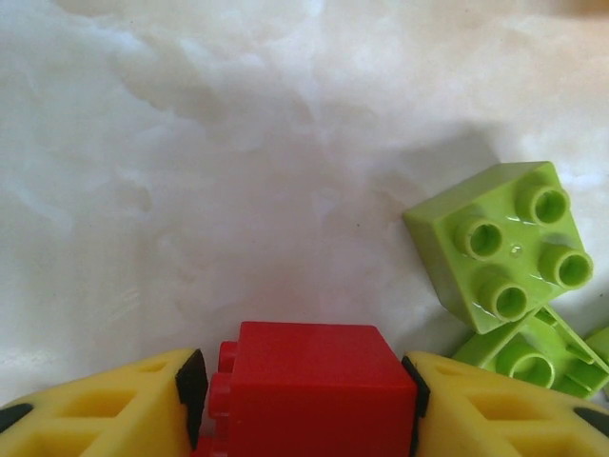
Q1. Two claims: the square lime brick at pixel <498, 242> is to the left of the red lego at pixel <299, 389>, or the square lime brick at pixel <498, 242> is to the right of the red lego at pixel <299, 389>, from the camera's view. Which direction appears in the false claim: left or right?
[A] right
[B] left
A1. B

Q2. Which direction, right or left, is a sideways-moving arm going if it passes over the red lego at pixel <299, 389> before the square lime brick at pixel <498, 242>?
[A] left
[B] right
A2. B

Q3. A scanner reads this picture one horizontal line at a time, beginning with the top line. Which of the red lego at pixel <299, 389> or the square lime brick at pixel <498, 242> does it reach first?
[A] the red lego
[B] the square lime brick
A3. B

